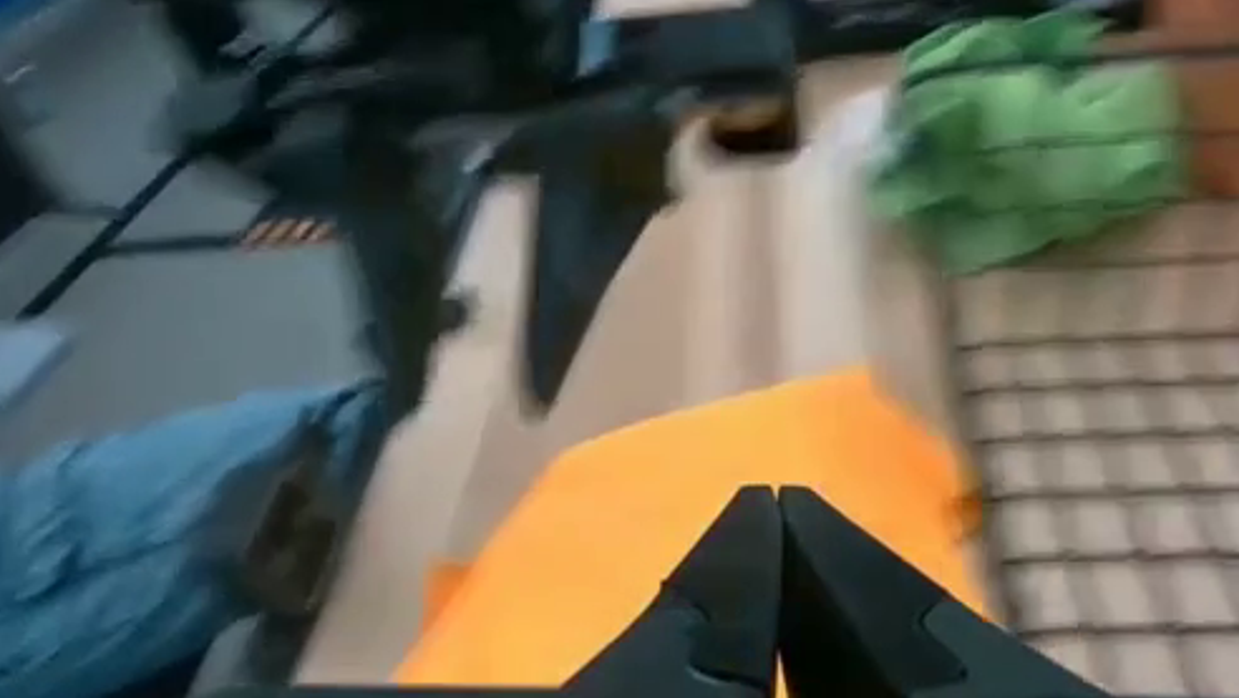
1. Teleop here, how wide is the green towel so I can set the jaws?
In reality, the green towel is 15.0 cm wide.
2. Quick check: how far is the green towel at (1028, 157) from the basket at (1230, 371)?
The segment joining the green towel at (1028, 157) and the basket at (1230, 371) has a length of 13.3 cm.
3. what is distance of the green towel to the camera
Seen from the camera, the green towel lies at a depth of 39.5 cm.
